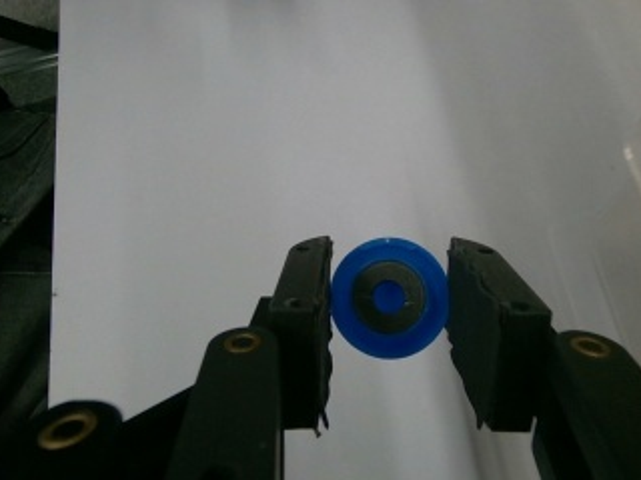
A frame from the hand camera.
What distance is there between the spot at pixel (51,403) and the spot at pixel (525,203) in centimeters? Roughly is fine. 22 cm
Please report the distance between the lens and the blue disc located at (387,299). (Unit: centimeters) Roughly is fine. 9 cm
Checking: how far is the spot at pixel (455,343) from the blue disc located at (387,299) in centimeters? Roughly is fine. 2 cm
Camera-to-spot at pixel (251,107) range in centimeters? Roughly is fine. 22 cm
How far off is the spot at pixel (559,173) from whoever took this picture in centimeters? Roughly is fine. 18 cm
